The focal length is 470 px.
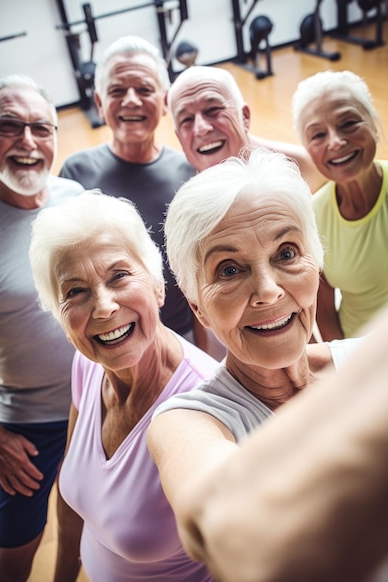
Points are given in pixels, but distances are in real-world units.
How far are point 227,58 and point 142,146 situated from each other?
7.67 meters

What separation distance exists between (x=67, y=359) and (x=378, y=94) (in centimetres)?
501

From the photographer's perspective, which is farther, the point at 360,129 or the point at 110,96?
the point at 110,96

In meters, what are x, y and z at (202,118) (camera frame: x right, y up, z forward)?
(0.03, 0.69, 1.89)

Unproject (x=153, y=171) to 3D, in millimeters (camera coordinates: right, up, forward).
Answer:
(-182, 536, 2101)

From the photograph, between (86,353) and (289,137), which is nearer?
(86,353)

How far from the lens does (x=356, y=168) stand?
161cm

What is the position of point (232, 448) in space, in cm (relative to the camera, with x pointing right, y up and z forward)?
(5, -21, 64)

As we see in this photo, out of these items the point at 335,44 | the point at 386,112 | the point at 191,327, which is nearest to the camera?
the point at 191,327

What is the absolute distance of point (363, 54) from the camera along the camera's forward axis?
23.3ft

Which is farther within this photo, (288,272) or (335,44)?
(335,44)

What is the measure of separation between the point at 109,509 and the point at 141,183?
1.36m

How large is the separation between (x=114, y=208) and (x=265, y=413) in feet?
2.33

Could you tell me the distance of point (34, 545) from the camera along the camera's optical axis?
1796mm

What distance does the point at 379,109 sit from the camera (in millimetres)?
4831

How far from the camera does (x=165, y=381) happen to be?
1.27 metres

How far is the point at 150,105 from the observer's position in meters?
2.11

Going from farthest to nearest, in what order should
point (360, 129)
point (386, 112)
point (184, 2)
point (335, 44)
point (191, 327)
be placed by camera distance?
point (335, 44)
point (184, 2)
point (386, 112)
point (191, 327)
point (360, 129)

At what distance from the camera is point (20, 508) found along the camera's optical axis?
1.74m

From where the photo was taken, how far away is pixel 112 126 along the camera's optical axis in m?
2.18

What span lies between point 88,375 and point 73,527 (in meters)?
0.57

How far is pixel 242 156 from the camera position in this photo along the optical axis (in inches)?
43.3

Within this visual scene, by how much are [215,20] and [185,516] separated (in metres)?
9.68
